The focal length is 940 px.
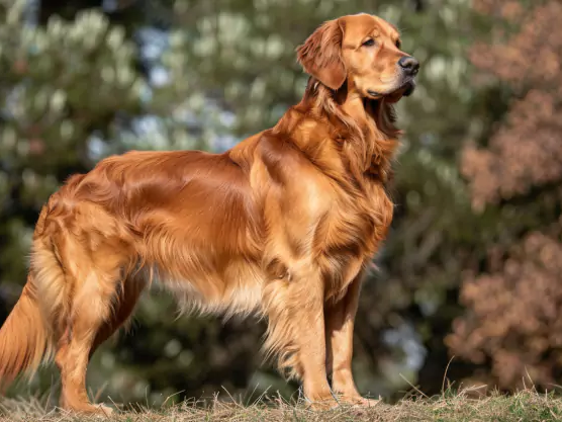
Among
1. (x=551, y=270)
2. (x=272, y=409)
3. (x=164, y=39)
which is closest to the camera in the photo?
(x=272, y=409)

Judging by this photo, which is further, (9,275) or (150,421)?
(9,275)

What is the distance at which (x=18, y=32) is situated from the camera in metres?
13.8

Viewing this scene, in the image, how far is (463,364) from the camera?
16.1 metres

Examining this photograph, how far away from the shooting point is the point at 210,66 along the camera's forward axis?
46.7 ft

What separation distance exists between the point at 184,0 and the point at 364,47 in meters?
11.8

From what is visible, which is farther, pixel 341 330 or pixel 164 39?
pixel 164 39

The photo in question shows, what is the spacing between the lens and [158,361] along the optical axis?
561 inches

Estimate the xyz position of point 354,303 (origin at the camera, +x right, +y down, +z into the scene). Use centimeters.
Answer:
(42, 53, 537)

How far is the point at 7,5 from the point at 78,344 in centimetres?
953

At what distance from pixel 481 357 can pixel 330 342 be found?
9398 millimetres

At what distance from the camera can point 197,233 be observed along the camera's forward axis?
5.53m

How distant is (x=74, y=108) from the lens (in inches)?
558

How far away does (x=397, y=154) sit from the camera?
548 centimetres

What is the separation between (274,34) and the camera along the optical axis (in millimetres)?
14681

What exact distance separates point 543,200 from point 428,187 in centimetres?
195

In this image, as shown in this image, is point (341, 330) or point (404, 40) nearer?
point (341, 330)

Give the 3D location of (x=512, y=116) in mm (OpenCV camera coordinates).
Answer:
(3416, -1385, 13868)

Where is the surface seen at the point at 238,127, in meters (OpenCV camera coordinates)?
(-0.64, -1.25, 13.90)

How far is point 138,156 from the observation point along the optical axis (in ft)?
18.9

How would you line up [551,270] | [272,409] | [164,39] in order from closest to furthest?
[272,409] < [551,270] < [164,39]

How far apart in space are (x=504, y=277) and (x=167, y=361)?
520 centimetres

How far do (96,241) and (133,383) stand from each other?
8672mm
